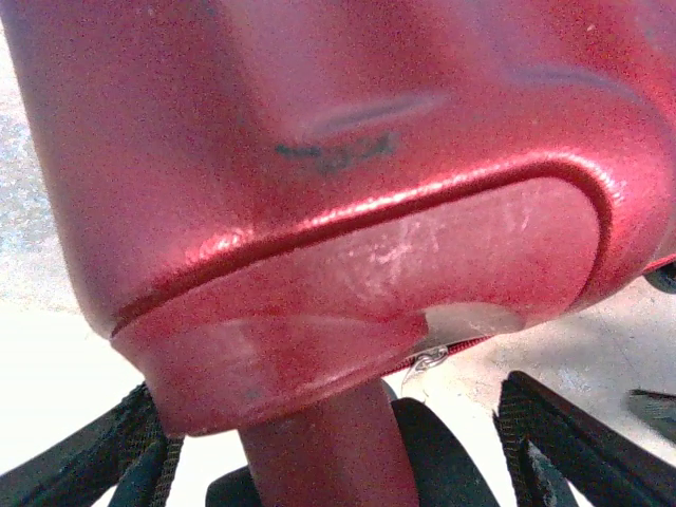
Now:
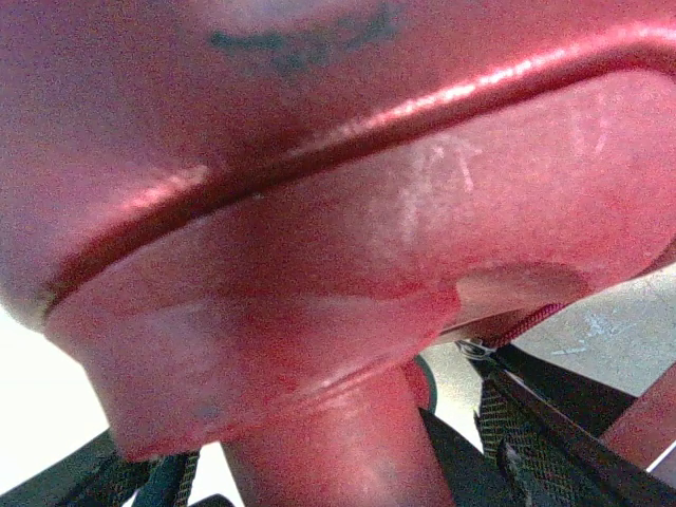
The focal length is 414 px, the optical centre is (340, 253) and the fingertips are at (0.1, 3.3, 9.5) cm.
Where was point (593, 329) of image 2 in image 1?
[565, 383]
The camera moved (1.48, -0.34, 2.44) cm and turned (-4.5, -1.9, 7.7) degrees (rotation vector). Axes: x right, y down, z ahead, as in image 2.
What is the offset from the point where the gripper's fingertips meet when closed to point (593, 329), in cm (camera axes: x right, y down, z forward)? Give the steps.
Same point in image 1: (565, 383)
Lens distortion: small, but the parallax is too slight for a reliable depth
Depth by eye ≈ 27.6 cm
Right of the camera ≈ 17.1 cm
Down from the camera ≈ 5.1 cm
Offset = (right, down, depth) - fingertips = (17.1, 5.1, 27.6) - (0.1, 3.3, 9.5) = (17.0, 1.8, 18.1) cm
Would the fingertips close on that exact spot? no
